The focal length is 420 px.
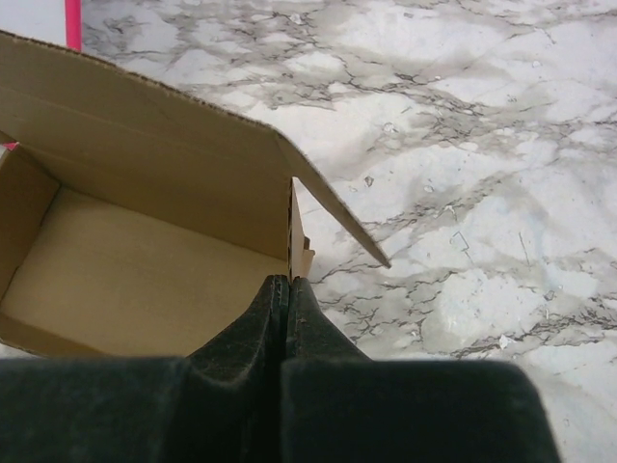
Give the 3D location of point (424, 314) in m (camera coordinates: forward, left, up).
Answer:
(0.261, -0.072, -0.052)

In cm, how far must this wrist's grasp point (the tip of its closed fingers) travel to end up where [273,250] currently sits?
9.9

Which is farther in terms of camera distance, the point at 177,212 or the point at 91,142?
the point at 177,212

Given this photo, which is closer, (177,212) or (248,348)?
(248,348)

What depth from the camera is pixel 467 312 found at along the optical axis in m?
0.262

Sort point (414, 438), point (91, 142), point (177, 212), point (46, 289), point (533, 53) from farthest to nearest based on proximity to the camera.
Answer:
1. point (533, 53)
2. point (46, 289)
3. point (177, 212)
4. point (91, 142)
5. point (414, 438)

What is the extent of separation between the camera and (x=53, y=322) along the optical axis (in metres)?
0.250

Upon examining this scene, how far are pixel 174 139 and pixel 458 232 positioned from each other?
8.02 inches

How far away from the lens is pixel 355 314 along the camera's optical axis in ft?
0.852

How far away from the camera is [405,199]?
28.5cm

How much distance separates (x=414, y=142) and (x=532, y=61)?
0.123 m

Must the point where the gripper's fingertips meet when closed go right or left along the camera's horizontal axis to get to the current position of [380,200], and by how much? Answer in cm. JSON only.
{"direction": "right", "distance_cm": 5.5}

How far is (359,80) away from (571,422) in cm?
26.3

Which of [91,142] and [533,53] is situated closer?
[91,142]

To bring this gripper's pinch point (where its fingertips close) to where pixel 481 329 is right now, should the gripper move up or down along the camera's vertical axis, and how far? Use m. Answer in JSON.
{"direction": "down", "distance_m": 0.041}

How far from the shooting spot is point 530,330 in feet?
0.849

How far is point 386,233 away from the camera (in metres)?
0.277

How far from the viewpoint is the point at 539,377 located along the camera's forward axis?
0.250m

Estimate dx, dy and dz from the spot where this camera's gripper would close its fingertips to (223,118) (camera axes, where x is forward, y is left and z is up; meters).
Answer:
(-0.037, 0.017, 0.050)

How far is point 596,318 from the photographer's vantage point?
26.2 cm

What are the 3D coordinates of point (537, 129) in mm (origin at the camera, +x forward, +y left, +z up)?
(304, -167, 74)

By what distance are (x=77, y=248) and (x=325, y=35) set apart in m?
0.238

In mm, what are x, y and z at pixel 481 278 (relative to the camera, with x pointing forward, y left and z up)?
(269, -111, -30)

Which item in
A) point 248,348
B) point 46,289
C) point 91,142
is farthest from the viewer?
point 46,289

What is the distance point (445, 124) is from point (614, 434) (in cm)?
22.0

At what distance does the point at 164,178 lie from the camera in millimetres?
182

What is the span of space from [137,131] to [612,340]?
292 mm
